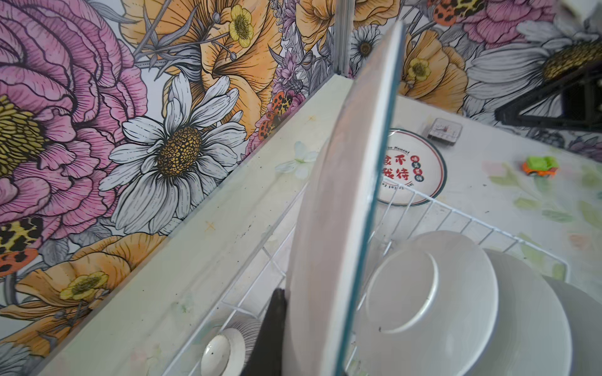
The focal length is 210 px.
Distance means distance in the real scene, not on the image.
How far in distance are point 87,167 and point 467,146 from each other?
0.733 meters

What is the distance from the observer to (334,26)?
63.0cm

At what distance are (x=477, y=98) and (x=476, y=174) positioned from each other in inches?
9.11

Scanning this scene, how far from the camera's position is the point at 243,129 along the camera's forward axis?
0.527 meters

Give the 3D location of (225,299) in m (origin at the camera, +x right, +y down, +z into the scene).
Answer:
(-0.124, 0.203, 0.388)

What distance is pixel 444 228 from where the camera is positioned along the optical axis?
40.0 cm

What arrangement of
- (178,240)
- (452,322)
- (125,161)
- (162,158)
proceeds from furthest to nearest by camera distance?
(178,240)
(162,158)
(125,161)
(452,322)

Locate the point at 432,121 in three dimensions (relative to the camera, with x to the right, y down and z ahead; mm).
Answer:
(356, -143, 540)

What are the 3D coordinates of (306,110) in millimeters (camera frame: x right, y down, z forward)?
(39, -195, 625)

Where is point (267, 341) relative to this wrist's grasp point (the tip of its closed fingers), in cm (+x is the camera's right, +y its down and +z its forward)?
(-0.7, -0.4, -2.8)

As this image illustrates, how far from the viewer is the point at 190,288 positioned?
40.5cm

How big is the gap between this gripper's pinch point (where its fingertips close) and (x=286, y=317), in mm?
21

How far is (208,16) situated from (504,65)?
628mm

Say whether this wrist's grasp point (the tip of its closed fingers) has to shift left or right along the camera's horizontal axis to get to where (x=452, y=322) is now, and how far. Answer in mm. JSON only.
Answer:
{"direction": "right", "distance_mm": 151}

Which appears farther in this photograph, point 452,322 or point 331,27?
point 331,27

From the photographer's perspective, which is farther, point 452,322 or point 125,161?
point 125,161

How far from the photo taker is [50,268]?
0.338 m

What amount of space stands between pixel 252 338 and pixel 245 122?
0.415 meters

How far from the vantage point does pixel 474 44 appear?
0.482m

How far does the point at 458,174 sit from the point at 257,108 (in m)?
0.479

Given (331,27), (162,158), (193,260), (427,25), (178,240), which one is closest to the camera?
(162,158)

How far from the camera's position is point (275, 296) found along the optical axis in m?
0.087

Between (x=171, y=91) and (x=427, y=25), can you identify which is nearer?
(x=171, y=91)

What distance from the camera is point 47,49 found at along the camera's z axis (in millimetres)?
239

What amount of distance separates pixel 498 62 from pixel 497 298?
53.2 centimetres

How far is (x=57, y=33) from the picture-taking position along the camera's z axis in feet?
0.786

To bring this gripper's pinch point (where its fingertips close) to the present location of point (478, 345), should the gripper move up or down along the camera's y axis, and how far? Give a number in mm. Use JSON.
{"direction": "down", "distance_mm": 80}
